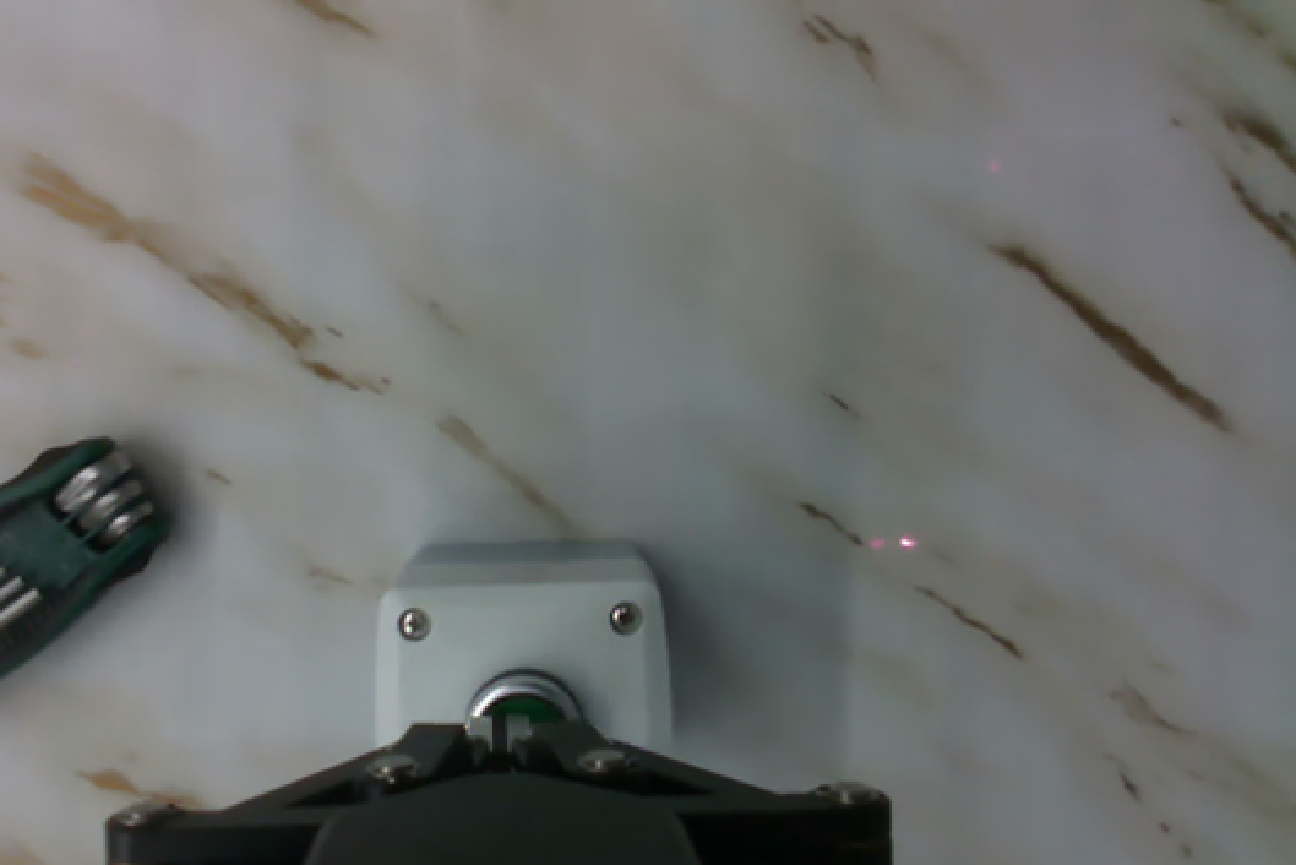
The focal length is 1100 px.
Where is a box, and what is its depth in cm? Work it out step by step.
Position in the image: (518, 630)
Edge pixels: (376, 645), (667, 645)
Size in the image = 667 - 376 = 291 px
Actual size ≈ 6.9 cm
Distance from the camera = focal length × actual size / size in the image = 1100 × 6.9 / 291 = 26.1 cm
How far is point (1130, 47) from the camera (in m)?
0.321
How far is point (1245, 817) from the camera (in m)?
0.331
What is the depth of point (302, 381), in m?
0.333
